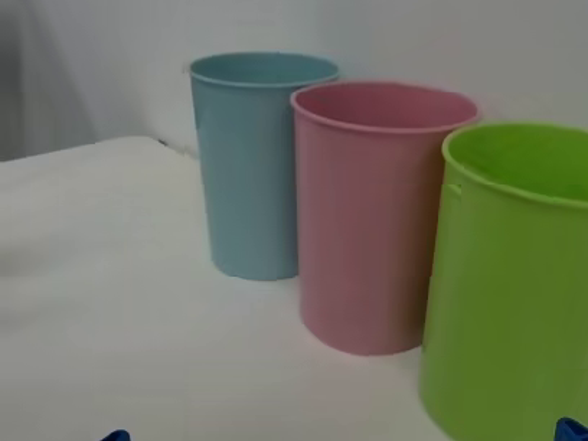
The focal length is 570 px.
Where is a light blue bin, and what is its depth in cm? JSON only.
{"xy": [257, 169], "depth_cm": 58.3}
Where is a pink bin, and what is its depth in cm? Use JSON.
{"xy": [376, 219], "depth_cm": 47.5}
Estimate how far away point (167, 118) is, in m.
0.989
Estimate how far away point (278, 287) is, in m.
0.655
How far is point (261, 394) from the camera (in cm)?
50.1
